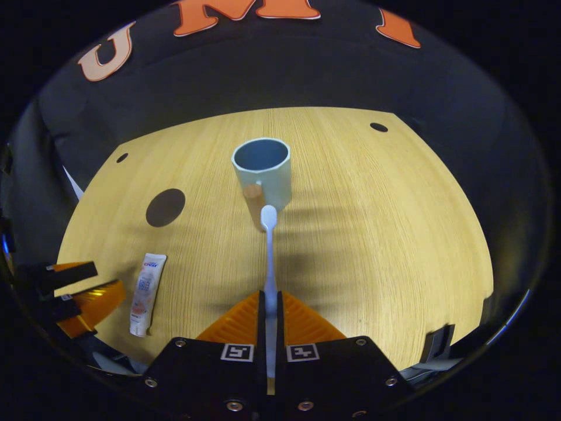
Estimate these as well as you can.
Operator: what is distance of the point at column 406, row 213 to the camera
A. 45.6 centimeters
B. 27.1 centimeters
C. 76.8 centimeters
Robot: B
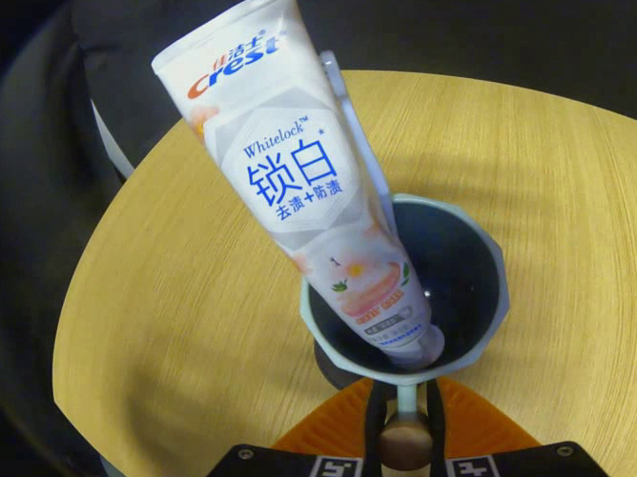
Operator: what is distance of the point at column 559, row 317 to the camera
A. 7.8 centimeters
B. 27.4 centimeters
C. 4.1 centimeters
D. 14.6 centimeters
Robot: D
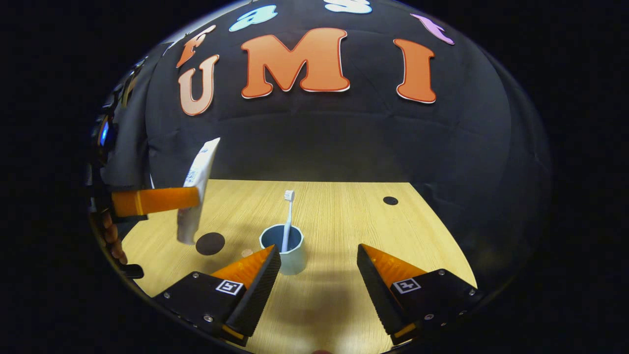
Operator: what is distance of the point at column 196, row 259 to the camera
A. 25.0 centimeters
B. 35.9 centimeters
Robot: A
